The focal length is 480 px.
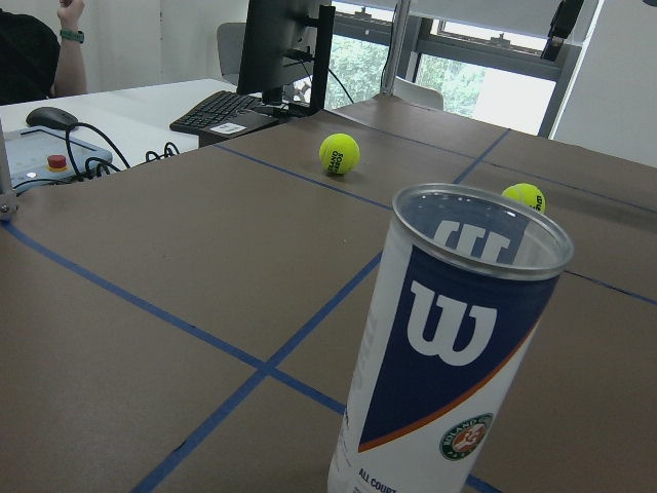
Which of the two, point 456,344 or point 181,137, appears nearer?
point 456,344

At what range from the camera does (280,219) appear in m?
0.641

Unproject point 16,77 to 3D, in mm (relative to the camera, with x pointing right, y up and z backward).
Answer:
(-968, 532, -1473)

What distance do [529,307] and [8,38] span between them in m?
1.781

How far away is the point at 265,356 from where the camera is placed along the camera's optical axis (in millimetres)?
412

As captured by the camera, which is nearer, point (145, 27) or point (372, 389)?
point (372, 389)

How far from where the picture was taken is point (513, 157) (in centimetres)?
108.6

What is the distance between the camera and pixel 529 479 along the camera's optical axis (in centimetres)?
34.5

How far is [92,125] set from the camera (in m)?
1.139

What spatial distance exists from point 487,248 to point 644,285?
1.767ft

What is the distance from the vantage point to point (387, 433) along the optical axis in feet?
0.743

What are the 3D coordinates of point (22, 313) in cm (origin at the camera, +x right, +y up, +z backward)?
(-26.5, -5.6, -41.1)

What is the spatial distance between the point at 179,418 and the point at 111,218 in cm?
32.0

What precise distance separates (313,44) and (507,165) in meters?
0.671

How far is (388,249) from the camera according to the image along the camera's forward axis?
207 millimetres

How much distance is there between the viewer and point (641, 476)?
36.2 centimetres

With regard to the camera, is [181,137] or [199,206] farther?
[181,137]

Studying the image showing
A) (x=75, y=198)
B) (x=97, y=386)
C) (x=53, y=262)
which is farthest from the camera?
(x=75, y=198)

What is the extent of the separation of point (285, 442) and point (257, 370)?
7.3 centimetres

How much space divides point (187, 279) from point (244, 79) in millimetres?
704

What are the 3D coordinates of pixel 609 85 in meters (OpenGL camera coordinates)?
(1.305, 0.757, -2.207)

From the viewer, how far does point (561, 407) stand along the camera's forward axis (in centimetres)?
41.4

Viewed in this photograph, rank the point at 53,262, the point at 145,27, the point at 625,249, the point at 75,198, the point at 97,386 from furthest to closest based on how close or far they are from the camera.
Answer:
the point at 145,27 > the point at 625,249 > the point at 75,198 > the point at 53,262 > the point at 97,386
